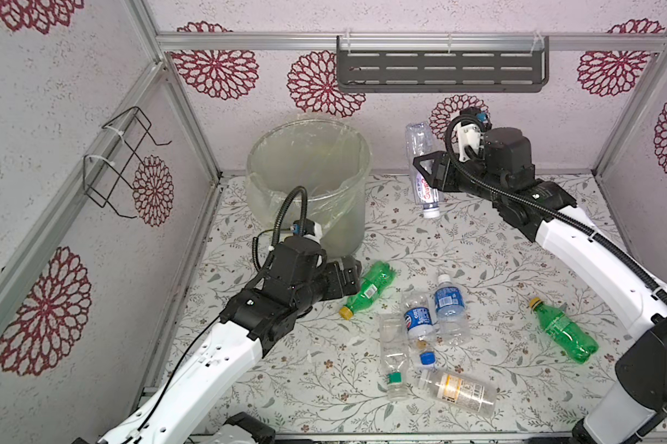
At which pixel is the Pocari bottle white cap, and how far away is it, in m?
(450, 324), 0.934 m
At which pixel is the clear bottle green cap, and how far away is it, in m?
(394, 324), 0.882 m
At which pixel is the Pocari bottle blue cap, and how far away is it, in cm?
(417, 314), 88.0 cm
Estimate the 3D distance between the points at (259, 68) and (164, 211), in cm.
42.9
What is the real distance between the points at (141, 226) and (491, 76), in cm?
87.8
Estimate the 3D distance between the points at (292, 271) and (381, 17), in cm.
64.0
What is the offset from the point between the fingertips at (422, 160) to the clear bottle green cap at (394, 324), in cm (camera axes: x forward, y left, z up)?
10.3, 5.2, -34.3
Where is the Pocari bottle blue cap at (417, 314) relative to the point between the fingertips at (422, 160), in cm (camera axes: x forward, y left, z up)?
10.1, 0.4, -32.1
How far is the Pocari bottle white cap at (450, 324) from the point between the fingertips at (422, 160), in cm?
39.7
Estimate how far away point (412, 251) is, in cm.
105.9
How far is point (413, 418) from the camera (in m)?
0.805
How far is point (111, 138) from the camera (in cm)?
78.2
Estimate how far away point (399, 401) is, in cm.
82.0
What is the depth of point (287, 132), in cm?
94.6
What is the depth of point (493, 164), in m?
0.610
